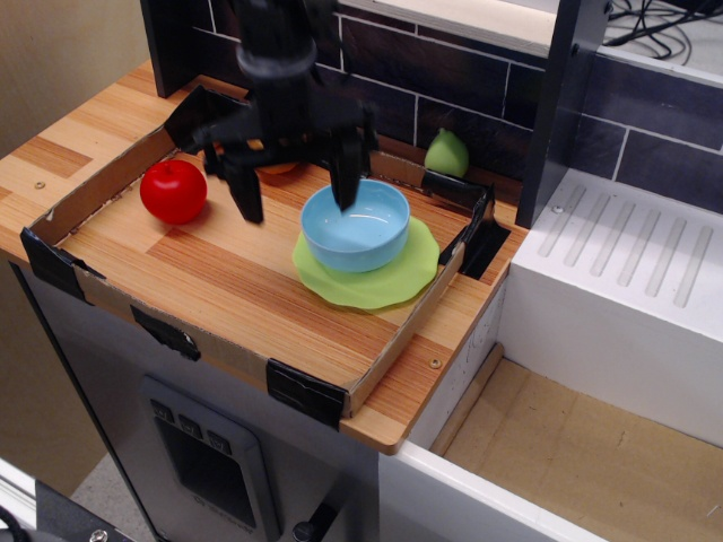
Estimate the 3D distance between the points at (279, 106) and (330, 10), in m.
0.055
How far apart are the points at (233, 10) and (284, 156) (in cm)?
8.8
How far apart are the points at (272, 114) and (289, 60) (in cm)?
3.6
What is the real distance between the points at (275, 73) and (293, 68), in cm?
0.9
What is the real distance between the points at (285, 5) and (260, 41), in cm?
2.6
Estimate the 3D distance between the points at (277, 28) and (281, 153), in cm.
8.3
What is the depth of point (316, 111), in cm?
38.9
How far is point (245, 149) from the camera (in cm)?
39.7
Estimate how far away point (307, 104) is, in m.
0.366
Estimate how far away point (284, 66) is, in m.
0.340
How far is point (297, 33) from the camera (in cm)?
33.5
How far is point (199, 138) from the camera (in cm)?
37.6
